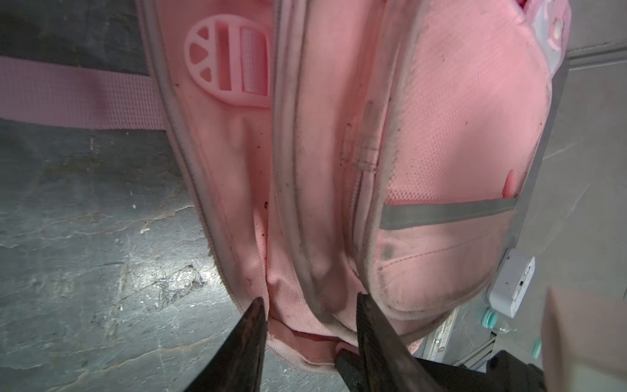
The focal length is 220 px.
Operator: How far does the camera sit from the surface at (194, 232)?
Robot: The camera is 14.1 cm from the surface at (194, 232).
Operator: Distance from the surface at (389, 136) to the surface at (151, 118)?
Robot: I'd say 12.4 cm.
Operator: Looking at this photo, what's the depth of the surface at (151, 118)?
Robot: That's 11.9 cm.
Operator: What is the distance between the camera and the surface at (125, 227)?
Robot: The camera is 12.2 cm from the surface at (125, 227).
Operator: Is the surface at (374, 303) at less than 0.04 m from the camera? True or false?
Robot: false
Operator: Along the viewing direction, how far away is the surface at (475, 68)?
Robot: Close to 9.4 cm.
